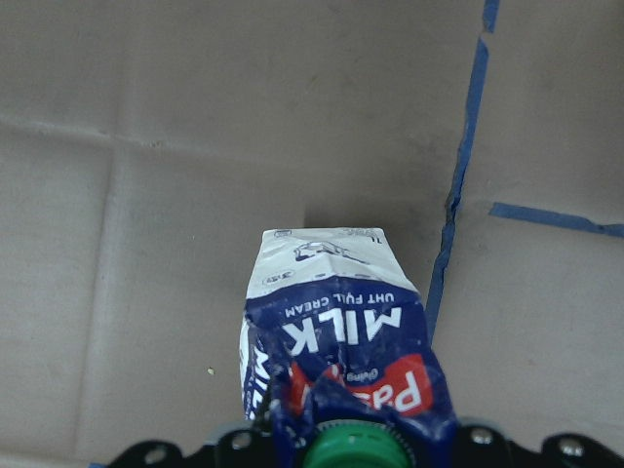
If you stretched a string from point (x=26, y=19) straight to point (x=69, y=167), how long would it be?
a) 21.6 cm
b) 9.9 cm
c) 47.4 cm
b)
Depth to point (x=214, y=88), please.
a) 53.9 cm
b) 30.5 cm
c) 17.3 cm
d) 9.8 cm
b)
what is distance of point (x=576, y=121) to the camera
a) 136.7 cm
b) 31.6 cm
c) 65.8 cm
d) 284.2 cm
b)
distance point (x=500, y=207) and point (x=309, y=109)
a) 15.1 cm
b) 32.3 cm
a)
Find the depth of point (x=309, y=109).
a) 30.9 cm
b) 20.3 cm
a)
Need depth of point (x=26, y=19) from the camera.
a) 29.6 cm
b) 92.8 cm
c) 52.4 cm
a)
